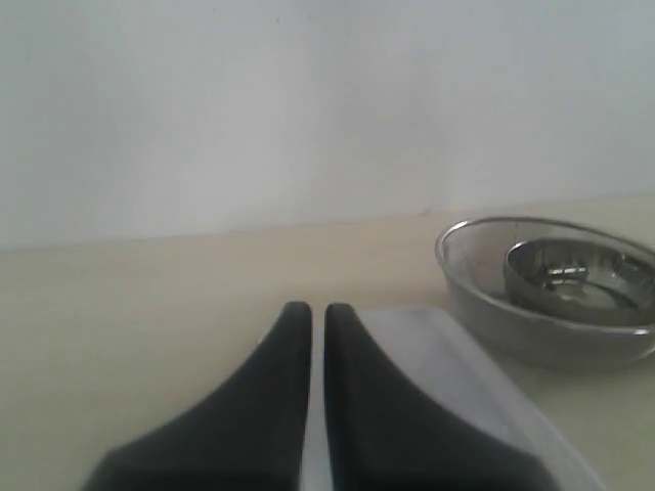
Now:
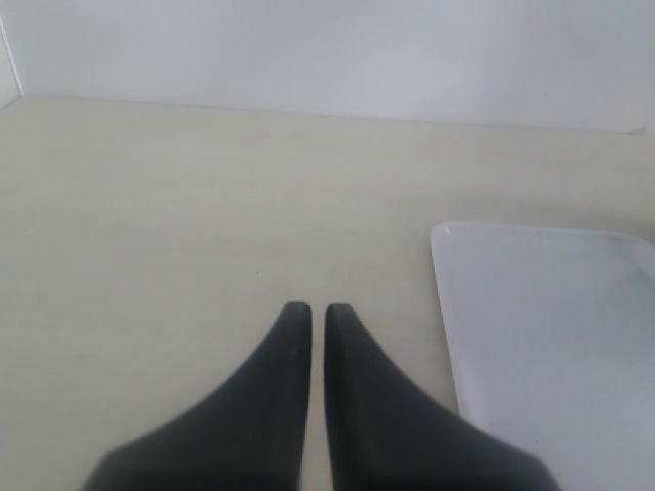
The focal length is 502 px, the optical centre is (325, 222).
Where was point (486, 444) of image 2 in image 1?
on the gripper
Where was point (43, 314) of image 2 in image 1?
out of view
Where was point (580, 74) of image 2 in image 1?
[369, 177]
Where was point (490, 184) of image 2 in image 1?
[312, 286]
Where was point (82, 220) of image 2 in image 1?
out of view
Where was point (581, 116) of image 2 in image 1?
[379, 210]
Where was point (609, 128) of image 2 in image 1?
[403, 217]
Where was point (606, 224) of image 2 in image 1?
[411, 304]
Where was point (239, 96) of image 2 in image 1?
[49, 242]
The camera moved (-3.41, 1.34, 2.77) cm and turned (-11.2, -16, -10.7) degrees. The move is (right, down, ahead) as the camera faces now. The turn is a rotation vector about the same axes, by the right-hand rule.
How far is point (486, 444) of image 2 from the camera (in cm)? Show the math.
Same point in image 1: it moves with the camera, so can't triangulate
Depth ≈ 6.2 cm
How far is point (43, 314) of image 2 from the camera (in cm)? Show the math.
Same point in image 1: out of view, so can't triangulate
Depth ≈ 36.7 cm
